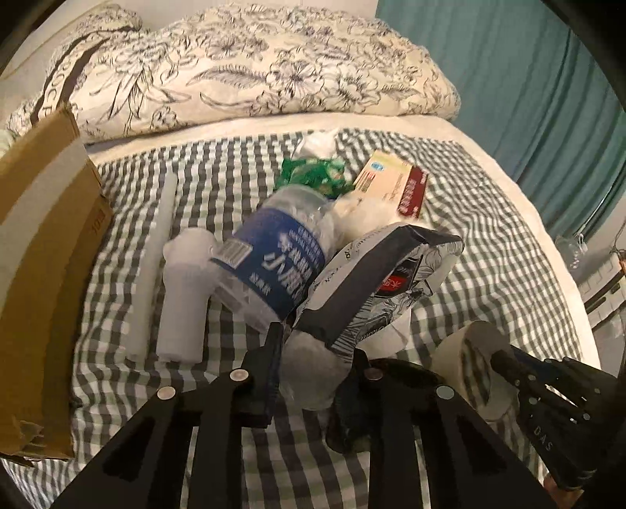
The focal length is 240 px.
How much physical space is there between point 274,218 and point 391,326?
3.85 inches

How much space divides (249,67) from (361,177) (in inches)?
11.71

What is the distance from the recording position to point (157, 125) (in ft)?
1.006

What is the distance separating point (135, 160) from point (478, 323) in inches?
17.99

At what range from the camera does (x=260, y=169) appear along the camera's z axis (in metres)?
0.271

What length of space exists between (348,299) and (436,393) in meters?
0.048

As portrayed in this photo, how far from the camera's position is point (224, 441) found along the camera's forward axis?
4.9cm

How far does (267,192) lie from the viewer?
247 millimetres

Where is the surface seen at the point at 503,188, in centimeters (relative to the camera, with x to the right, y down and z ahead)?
(37.1, -14.8, 31.5)

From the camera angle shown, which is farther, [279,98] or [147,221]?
[279,98]

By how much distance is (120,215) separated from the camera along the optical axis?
219 mm

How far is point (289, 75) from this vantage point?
321 millimetres

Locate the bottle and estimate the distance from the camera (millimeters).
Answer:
(282, 258), 122 millimeters

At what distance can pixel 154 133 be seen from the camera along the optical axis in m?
0.336

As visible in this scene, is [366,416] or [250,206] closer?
[366,416]

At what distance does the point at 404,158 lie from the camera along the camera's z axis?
0.298 m

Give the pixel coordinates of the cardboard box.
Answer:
[42, 243]

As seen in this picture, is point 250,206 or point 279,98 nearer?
point 250,206

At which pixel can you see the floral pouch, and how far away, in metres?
(375, 289), 0.087 metres

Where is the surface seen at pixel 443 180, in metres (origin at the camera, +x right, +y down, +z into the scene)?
(0.198, -0.125, 0.285)
